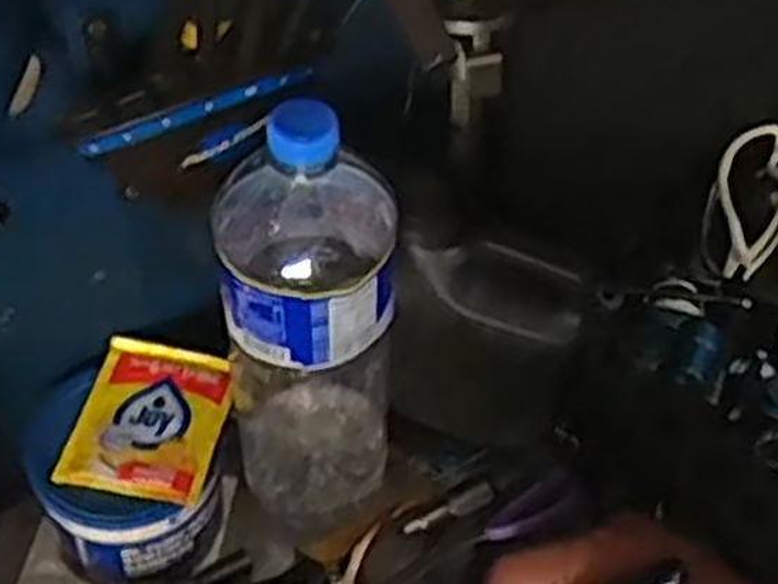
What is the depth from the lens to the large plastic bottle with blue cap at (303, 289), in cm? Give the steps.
Edge pixels: (303, 98), (303, 531)
Actual size across the view ≈ 23.5 cm
Apparent size = 531 − 98 = 433 px
Focal length ≈ 1070 px
Distance from the camera = focal length × actual size ÷ apparent size = 1070 × 23.5 ÷ 433 = 58.1 cm
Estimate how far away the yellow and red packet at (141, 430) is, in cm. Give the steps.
Edge pixels: (174, 346), (123, 496)
Actual size across the view ≈ 9.0 cm
Apparent size = √((174 − 123)² + (496 − 346)²) = 158 px
Distance from the camera = focal length × actual size ÷ apparent size = 1070 × 9.0 ÷ 158 = 60.9 cm
